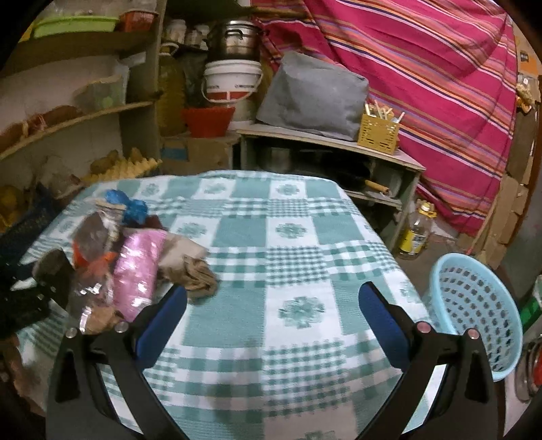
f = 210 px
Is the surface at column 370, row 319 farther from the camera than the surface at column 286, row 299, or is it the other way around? The surface at column 286, row 299
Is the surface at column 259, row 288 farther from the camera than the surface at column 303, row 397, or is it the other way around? The surface at column 259, row 288
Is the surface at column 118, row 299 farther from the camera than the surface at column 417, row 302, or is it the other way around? The surface at column 417, row 302
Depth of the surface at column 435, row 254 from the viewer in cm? 106 cm
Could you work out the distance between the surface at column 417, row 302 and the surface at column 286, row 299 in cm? 17 cm
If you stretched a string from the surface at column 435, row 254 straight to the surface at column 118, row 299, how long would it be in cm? 153 cm
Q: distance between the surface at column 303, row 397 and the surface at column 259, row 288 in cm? 13 cm
